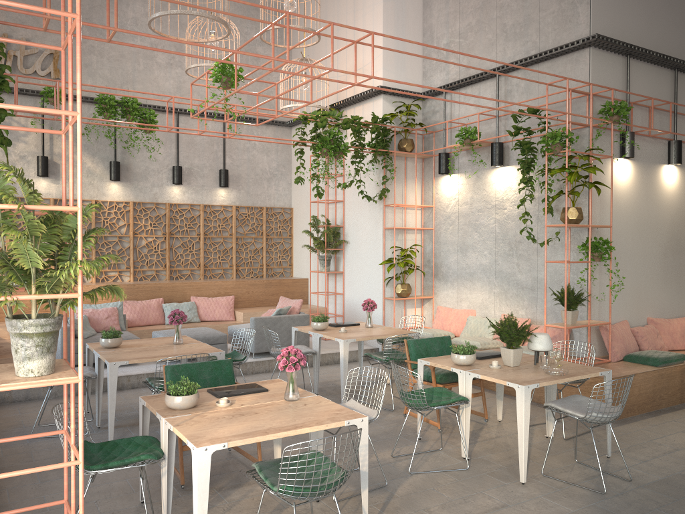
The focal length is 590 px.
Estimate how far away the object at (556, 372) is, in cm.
538.7
